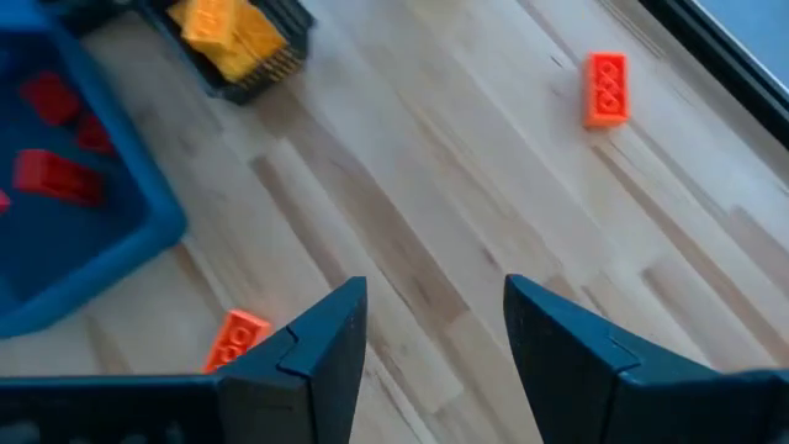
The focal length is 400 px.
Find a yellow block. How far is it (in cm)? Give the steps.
Location: (215, 22)
Edges: (183, 26), (234, 26)
Apparent span = 234 − 183 = 51 px
Real span ≈ 4.4 cm
Distance from the camera = focal length × real span / apparent span = 400 × 4.4 / 51 = 34.5 cm
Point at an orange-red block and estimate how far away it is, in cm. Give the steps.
Location: (47, 174)
Edges: (55, 196), (64, 157)
Apparent span = √((64 − 55)² + (196 − 157)²) = 40 px
Real span ≈ 3.3 cm
Distance from the camera = focal length × real span / apparent span = 400 × 3.3 / 40 = 33.0 cm
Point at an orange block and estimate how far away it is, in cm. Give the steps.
Location: (607, 110)
Edges: (607, 53), (607, 127)
Apparent span = 127 − 53 = 74 px
Real span ≈ 6.9 cm
Distance from the camera = focal length × real span / apparent span = 400 × 6.9 / 74 = 37.3 cm
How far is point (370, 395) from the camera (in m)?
0.34
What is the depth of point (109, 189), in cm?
37.7
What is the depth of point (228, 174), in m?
0.38
